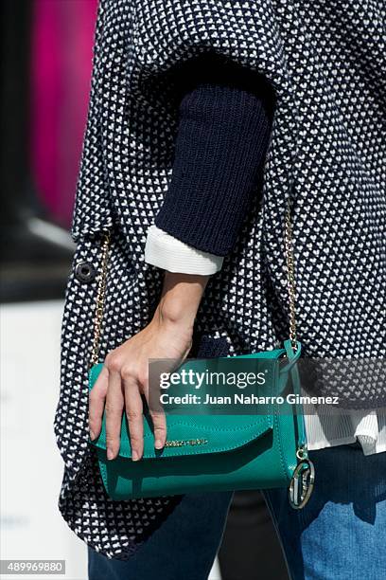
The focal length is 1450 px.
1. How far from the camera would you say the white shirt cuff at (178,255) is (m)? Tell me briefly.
The white shirt cuff at (178,255) appears at a camera distance of 1.420 m.
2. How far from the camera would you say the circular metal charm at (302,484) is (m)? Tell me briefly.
The circular metal charm at (302,484) appears at a camera distance of 1.457 m.
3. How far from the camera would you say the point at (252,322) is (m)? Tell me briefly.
The point at (252,322) appears at a camera distance of 1.480 m.
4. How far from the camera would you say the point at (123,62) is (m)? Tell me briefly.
The point at (123,62) appears at a camera distance of 1.467 m.
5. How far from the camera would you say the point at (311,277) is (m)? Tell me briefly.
The point at (311,277) appears at a camera distance of 1.456 m.
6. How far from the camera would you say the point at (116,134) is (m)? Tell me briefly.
The point at (116,134) appears at a camera distance of 1.468 m.
